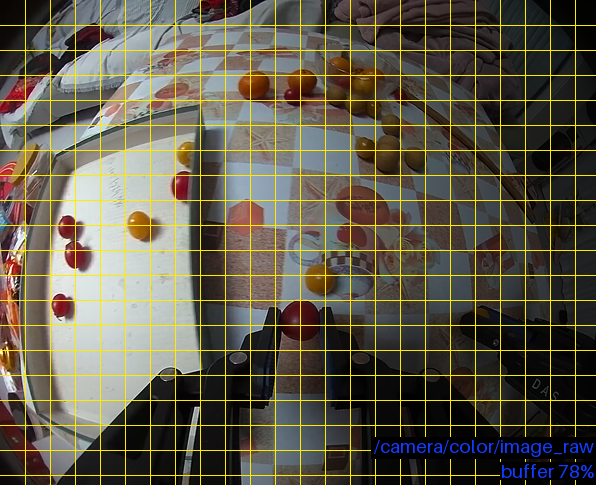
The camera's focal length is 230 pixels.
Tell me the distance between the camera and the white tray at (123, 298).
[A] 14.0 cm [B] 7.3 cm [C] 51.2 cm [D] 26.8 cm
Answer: [A] 14.0 cm
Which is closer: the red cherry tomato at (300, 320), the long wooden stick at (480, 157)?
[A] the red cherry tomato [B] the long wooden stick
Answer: [A] the red cherry tomato
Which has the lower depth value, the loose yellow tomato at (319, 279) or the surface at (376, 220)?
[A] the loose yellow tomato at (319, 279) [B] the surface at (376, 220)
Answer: [A] the loose yellow tomato at (319, 279)
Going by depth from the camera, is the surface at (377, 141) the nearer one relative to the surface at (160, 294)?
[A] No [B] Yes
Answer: [A] No
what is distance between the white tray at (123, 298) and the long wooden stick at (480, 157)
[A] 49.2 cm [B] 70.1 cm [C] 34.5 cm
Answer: [A] 49.2 cm
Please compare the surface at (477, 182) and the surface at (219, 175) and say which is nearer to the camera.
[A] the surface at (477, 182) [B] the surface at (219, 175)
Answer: [B] the surface at (219, 175)
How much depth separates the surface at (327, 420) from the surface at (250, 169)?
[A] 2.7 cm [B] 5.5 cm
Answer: [B] 5.5 cm
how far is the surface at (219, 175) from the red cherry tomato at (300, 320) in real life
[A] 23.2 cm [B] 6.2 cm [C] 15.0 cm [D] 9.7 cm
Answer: [C] 15.0 cm
